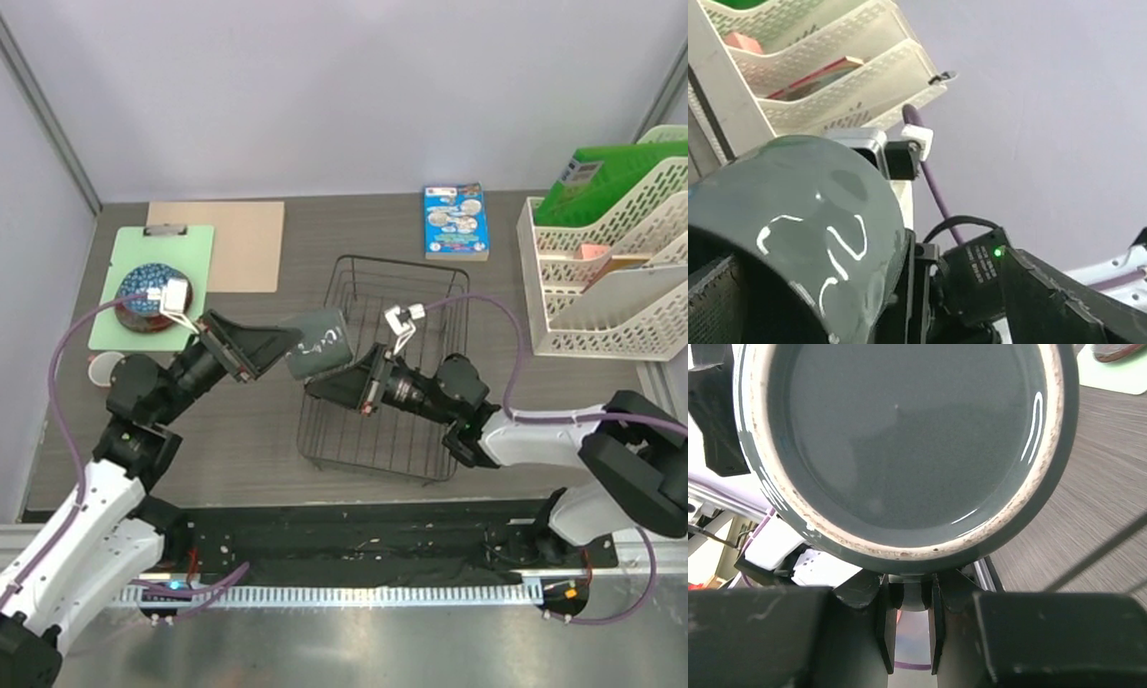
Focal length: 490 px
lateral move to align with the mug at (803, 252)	2.3 cm to the left
